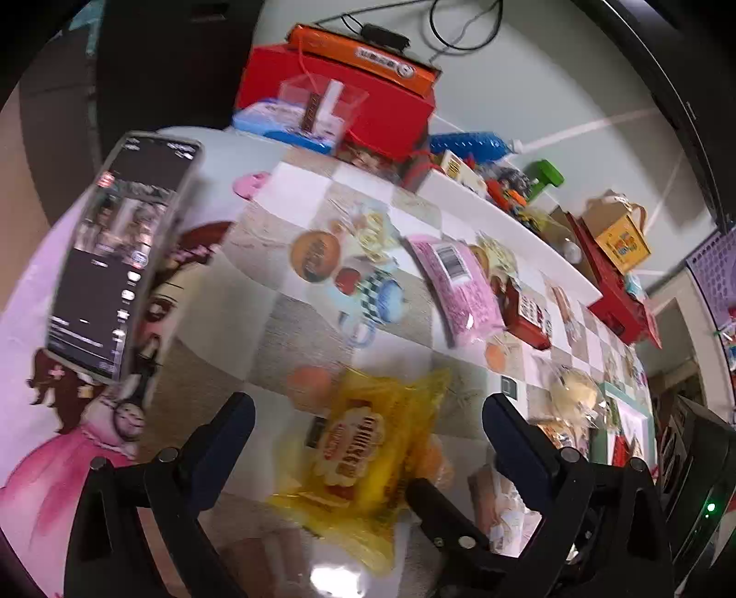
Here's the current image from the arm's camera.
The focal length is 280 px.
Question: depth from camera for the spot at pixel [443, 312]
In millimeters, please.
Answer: About 241 mm

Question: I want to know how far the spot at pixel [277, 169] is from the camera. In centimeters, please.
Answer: About 22.9 cm

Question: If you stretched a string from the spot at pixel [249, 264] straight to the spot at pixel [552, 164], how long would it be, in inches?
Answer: About 26.9 in

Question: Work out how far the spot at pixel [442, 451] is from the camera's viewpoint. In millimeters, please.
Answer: About 179 mm

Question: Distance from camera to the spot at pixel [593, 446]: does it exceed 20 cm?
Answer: Yes

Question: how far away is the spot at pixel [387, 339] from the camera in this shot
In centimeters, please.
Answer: About 20.4 cm

